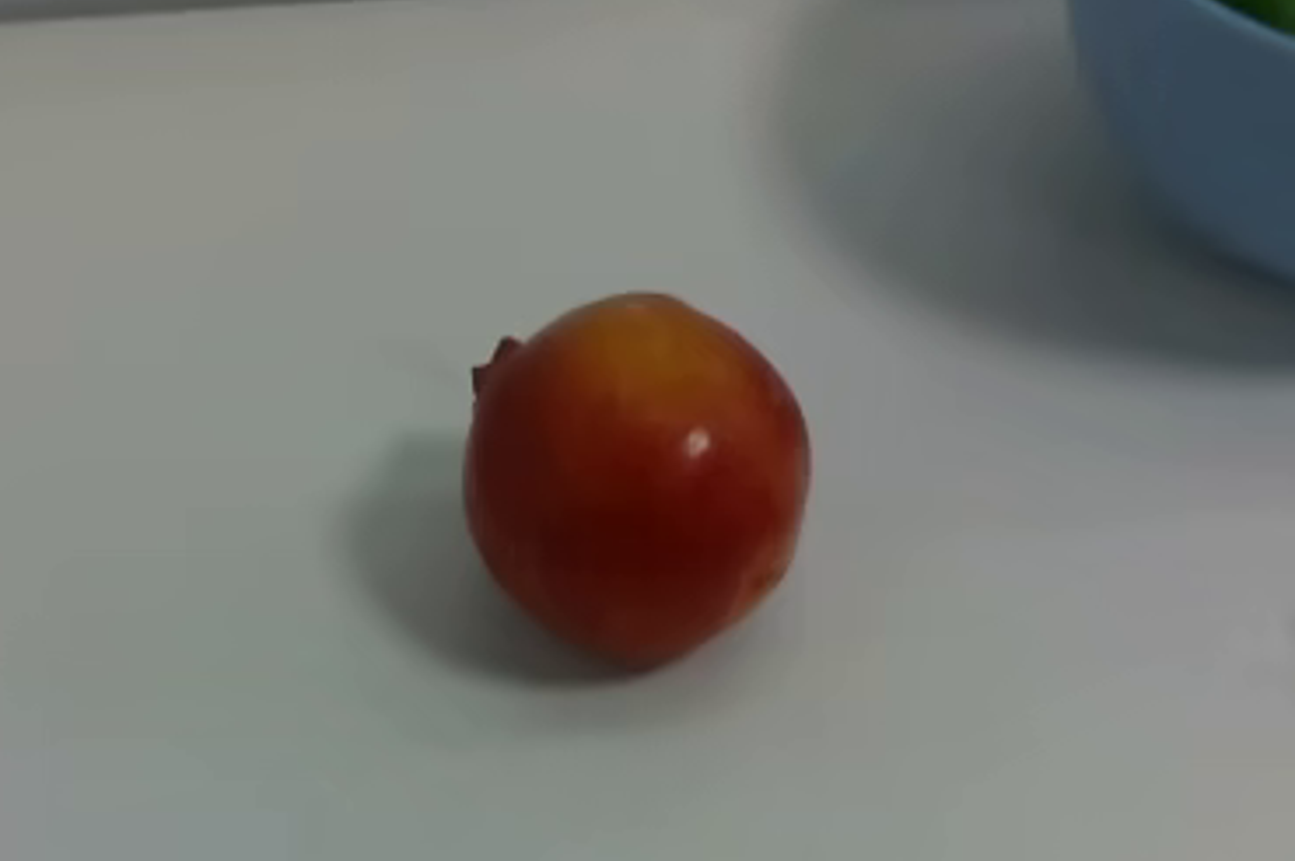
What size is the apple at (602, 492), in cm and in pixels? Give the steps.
True size ≈ 7.4 cm
Opposite edges: (478, 555), (794, 397)
Size in the image = sqrt((794 - 478)^2 + (555 - 397)^2) = 353 px
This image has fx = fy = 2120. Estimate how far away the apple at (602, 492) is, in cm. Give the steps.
Distance = focal length * true size / size in the image = 2120 * 7.4 / 353 = 44.4 cm
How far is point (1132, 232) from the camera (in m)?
0.565
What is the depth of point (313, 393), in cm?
52.5
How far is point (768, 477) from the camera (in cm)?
43.6
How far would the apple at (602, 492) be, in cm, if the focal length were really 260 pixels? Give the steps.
Distance = focal length * true size / size in the image = 260 * 7.4 / 353 = 5.5 cm
